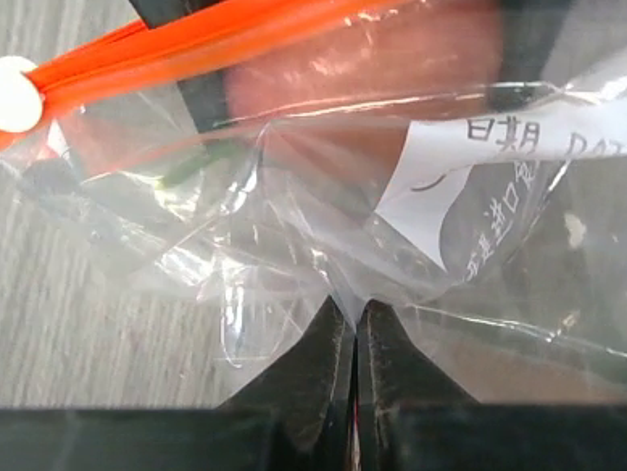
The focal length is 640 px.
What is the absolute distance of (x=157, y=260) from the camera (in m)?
0.196

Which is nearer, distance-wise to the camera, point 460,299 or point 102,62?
point 102,62

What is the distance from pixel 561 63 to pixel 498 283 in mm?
102

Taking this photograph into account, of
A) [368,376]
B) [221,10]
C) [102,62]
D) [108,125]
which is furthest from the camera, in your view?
[108,125]

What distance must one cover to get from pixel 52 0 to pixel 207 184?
0.234 ft

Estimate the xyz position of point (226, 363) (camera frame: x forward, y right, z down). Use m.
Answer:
(0.199, -0.027, 0.040)

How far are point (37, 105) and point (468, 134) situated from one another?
0.333 ft

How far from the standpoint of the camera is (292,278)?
19.0cm

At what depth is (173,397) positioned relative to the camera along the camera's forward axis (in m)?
0.201

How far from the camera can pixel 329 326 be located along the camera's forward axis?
11.8 centimetres

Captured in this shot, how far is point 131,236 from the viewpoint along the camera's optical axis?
19.6cm

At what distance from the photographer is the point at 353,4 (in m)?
0.103

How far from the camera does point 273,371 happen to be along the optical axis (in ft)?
0.317

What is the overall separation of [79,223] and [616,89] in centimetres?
15.6

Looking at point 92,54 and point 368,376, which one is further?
point 92,54

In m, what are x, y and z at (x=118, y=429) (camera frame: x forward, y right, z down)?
(0.035, -0.010, 0.010)

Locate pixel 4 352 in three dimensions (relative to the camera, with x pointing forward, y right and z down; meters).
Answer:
(0.203, -0.095, 0.036)

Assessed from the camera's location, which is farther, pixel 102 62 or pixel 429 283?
pixel 429 283

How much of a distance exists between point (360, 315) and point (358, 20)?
0.056 meters

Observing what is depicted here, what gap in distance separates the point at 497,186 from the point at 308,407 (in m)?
0.124

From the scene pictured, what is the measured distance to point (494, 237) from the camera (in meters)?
0.190

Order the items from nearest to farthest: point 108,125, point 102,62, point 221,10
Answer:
point 221,10, point 102,62, point 108,125

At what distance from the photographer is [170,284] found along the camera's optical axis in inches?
7.76
